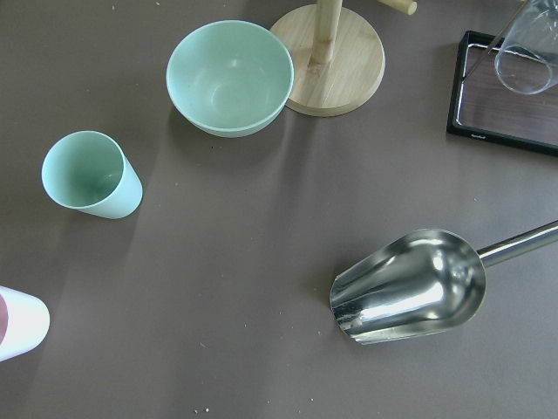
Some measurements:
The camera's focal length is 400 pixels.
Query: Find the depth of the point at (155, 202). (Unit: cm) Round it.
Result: 45
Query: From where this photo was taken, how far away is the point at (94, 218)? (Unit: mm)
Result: 443
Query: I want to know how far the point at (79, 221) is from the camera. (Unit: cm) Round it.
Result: 44
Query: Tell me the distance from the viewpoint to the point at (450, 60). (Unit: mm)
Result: 496
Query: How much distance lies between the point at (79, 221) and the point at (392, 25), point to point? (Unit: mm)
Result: 442
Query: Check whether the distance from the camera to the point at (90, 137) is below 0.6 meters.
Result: yes
